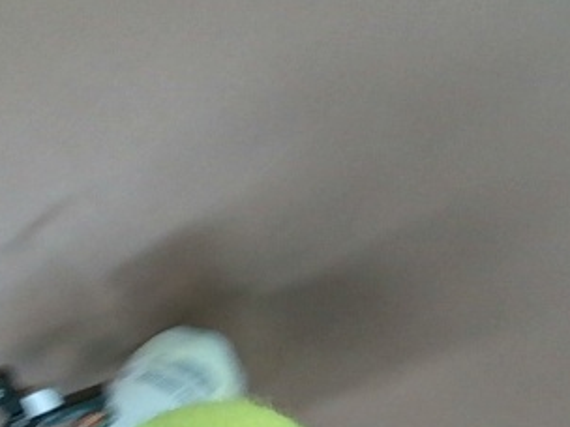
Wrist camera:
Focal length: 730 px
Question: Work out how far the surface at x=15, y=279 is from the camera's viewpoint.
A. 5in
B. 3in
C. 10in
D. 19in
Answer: D

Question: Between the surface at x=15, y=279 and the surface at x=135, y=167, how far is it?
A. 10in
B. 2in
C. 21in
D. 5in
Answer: D

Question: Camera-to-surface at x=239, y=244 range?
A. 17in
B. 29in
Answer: A

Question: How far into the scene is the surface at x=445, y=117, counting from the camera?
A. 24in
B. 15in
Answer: B

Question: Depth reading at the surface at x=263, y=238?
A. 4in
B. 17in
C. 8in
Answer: B

